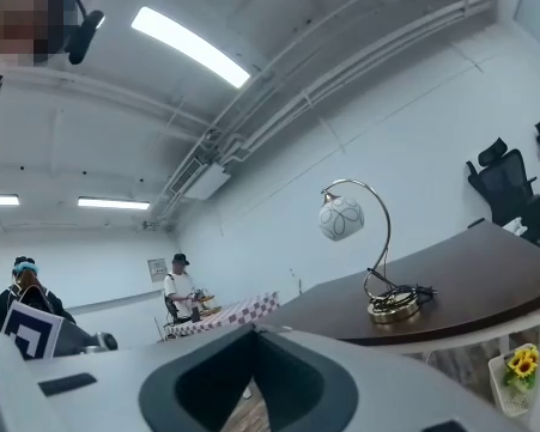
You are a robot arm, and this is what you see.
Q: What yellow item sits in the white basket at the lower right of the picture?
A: A sunflower
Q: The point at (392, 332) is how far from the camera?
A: I'd estimate 0.3 m.
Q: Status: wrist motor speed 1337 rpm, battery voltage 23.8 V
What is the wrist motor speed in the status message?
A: 1337 rpm
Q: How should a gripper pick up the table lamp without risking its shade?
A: Grip the metal stem or base gently
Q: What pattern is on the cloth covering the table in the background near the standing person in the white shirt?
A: The cloth has a red and white checkered pattern.
